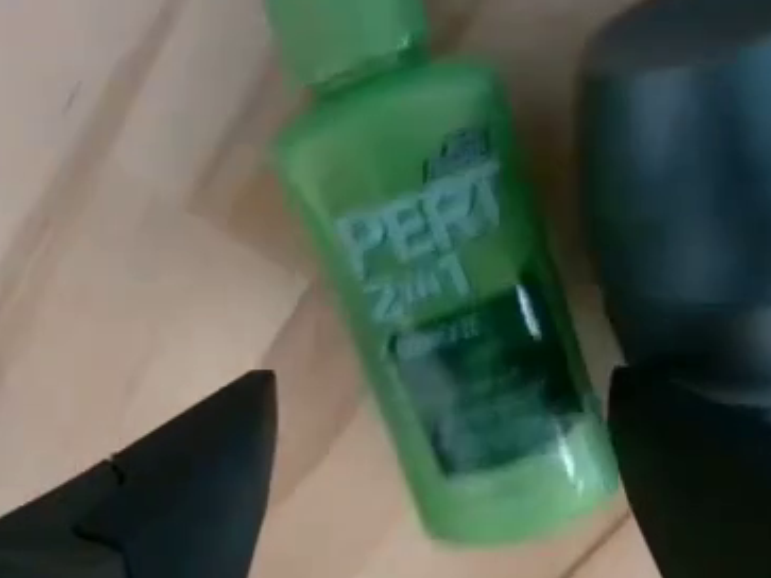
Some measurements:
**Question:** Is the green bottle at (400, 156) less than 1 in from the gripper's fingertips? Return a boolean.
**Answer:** False

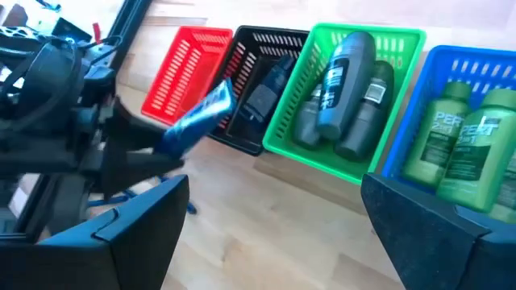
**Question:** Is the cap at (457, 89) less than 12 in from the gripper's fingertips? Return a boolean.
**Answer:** True

